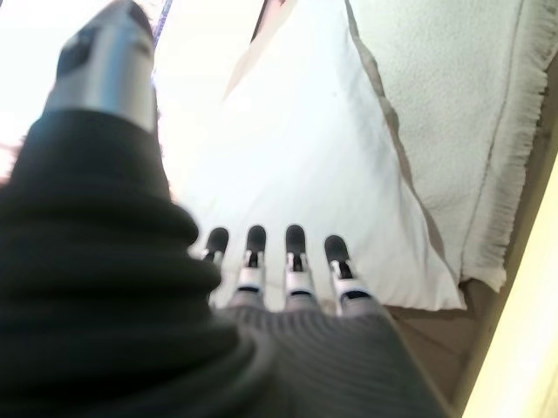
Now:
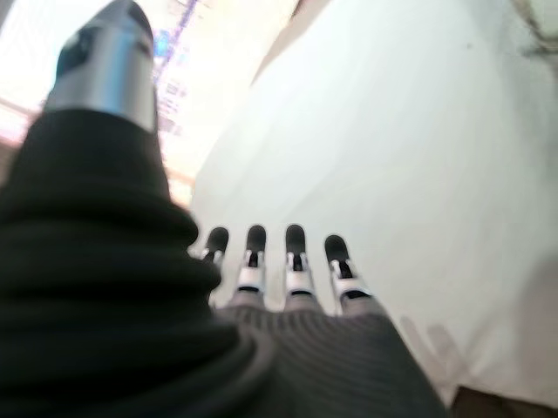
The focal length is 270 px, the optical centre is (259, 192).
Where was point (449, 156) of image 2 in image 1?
[327, 167]
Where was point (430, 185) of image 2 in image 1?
[318, 186]
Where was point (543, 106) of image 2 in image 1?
[377, 131]
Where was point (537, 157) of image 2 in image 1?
[372, 163]
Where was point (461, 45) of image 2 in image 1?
[331, 94]
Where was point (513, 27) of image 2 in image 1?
[360, 79]
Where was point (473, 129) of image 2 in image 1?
[338, 149]
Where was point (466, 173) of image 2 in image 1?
[335, 177]
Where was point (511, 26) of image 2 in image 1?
[359, 79]
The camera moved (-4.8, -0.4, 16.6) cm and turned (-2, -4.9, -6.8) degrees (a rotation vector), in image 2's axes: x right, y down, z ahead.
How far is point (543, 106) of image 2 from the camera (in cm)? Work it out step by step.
Match in image 1: (377, 131)
Lens distortion: too large to triangulate
Depth: about 30.9 cm
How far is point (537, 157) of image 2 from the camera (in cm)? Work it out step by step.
Match in image 1: (372, 163)
Lens distortion: too large to triangulate
Depth: about 29.0 cm
